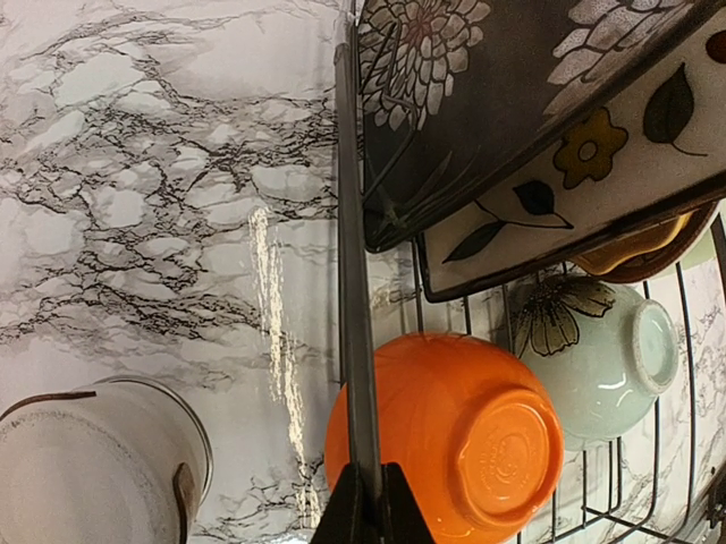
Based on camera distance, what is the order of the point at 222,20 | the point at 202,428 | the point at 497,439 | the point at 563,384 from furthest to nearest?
the point at 222,20, the point at 563,384, the point at 202,428, the point at 497,439

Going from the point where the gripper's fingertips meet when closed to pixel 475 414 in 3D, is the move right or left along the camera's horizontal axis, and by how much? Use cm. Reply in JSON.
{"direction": "right", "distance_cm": 3.7}

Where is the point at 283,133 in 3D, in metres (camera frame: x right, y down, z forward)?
(-0.050, -0.085, 0.208)

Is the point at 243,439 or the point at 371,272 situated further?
the point at 371,272

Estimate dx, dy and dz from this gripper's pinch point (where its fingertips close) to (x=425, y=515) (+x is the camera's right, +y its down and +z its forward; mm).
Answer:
(19, 31, 25)

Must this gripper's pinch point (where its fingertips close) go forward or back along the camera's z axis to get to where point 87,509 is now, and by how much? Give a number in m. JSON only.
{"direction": "back", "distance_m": 0.023}

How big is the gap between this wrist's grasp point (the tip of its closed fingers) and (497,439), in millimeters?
61

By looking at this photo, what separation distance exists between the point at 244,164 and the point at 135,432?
0.150 metres

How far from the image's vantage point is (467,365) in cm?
14.5

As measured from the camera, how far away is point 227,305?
0.580ft

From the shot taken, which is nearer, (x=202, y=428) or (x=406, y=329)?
(x=202, y=428)

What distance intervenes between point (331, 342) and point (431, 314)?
6.0 centimetres

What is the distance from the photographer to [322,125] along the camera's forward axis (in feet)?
0.717

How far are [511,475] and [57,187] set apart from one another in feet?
0.842

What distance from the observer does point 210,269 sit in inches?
7.00

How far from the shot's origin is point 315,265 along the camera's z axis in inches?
7.76

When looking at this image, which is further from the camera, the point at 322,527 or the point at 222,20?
the point at 222,20

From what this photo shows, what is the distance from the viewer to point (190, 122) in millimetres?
189

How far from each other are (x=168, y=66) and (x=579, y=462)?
1.281ft

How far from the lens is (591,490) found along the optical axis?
0.761ft

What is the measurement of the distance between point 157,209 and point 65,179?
0.061 m

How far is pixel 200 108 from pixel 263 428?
179 mm

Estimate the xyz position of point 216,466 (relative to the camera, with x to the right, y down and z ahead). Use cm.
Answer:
(-7.3, 8.8, 15.7)

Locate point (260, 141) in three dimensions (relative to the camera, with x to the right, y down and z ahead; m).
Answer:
(-0.062, -0.079, 0.202)

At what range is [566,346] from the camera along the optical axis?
18.3cm

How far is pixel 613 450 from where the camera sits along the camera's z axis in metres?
0.248

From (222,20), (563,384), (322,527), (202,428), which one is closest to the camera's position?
(322,527)
